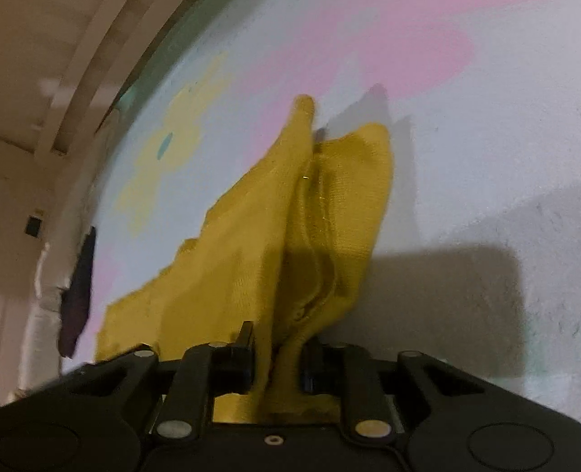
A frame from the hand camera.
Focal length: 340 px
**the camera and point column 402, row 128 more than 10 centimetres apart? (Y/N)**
Y.

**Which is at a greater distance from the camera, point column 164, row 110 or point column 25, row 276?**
point column 25, row 276

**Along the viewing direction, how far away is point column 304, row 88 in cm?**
23.9

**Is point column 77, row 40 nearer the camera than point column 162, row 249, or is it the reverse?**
point column 162, row 249

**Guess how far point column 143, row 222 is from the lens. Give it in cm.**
42.3

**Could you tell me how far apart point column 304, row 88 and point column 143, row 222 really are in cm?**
29.1

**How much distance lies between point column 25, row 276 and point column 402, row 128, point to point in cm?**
119.4

